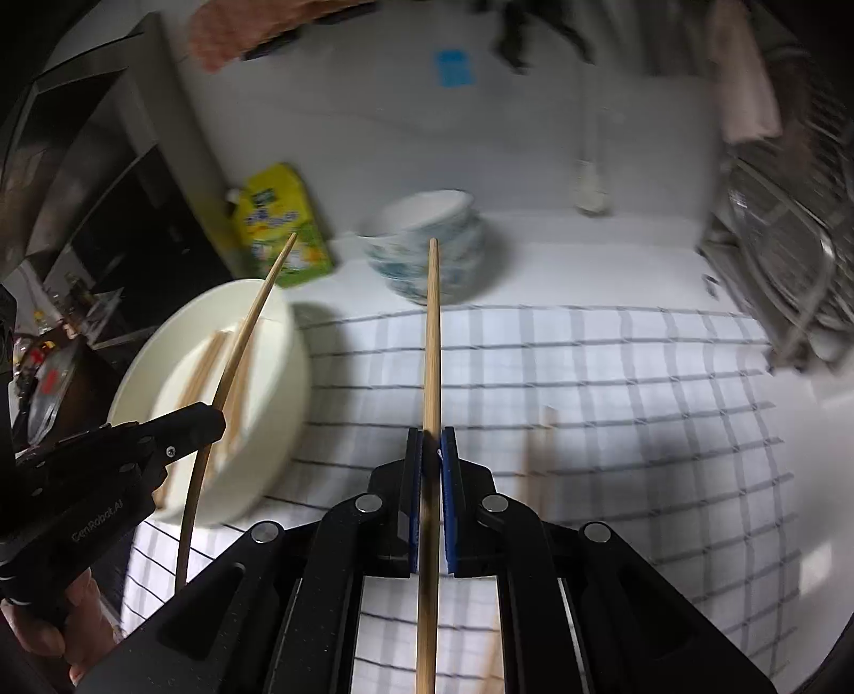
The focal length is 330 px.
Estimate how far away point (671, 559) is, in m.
0.157
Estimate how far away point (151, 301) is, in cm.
44.7
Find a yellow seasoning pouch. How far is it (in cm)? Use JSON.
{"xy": [274, 208], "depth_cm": 37.9}
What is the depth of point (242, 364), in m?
0.328
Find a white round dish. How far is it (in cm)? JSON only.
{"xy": [149, 391], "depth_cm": 32.4}
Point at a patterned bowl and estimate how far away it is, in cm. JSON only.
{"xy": [395, 237], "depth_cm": 26.7}
